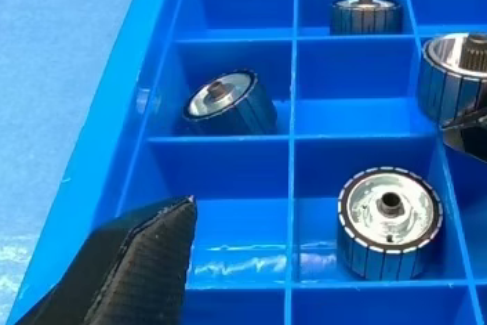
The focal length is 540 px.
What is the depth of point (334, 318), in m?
0.167
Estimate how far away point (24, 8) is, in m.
0.318
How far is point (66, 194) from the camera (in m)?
0.152
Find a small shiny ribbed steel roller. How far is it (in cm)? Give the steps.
Pixel: (366, 14)
Edges: (333, 13), (402, 13)
Size in pixels = 402 - 333 = 69 px
True size ~ 3.3 cm
Depth = focal length * true size / size in pixels = 540 * 3.3 / 69 = 25.8 cm
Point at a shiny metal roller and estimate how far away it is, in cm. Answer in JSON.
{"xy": [466, 69], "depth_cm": 18.1}
